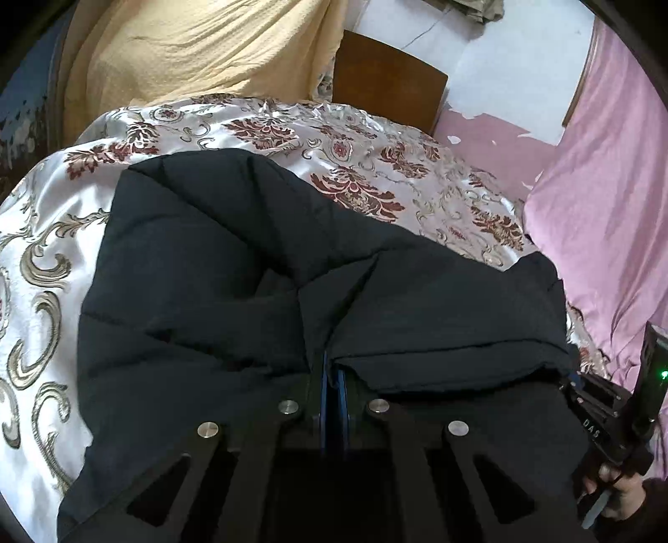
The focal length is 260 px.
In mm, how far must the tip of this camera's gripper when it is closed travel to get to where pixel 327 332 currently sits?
14

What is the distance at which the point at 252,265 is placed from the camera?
0.502ft

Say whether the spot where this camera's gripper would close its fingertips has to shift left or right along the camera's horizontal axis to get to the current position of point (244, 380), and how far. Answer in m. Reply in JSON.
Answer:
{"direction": "left", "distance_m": 0.037}

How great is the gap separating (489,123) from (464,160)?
0.292 meters

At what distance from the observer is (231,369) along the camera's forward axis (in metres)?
0.104

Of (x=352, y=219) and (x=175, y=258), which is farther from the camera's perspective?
(x=352, y=219)

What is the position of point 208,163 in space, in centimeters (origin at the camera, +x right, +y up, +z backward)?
(-9.8, 10.3, -17.1)

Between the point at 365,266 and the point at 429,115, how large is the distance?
1.668m

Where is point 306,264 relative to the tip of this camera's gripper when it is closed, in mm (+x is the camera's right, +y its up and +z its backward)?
(-15, 52, -29)

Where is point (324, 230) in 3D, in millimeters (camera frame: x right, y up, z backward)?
(-4, 41, -169)

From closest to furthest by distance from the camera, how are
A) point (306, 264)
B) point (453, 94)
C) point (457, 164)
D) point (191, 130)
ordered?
point (306, 264), point (191, 130), point (457, 164), point (453, 94)

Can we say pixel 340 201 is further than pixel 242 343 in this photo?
Yes

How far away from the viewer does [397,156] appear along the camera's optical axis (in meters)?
0.605

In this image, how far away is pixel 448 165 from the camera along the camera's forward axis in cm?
81.7

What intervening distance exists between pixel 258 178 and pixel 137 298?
0.421ft

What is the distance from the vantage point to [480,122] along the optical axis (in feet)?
3.334

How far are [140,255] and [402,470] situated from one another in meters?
0.156

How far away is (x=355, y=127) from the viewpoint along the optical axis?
0.917m

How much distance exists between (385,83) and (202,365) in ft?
5.274

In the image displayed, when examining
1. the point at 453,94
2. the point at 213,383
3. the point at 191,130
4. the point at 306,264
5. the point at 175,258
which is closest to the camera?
the point at 213,383

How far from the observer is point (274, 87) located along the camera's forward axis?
80.2 centimetres

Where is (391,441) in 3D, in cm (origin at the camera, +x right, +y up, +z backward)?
(1.7, -4.1, -6.1)

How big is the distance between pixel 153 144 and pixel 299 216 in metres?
0.278

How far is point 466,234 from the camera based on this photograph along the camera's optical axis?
42.9 centimetres

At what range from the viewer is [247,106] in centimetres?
59.0

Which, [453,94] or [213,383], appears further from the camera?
[453,94]

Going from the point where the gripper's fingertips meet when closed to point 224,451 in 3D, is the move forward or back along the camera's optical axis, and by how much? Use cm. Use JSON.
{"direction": "back", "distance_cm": 7.2}
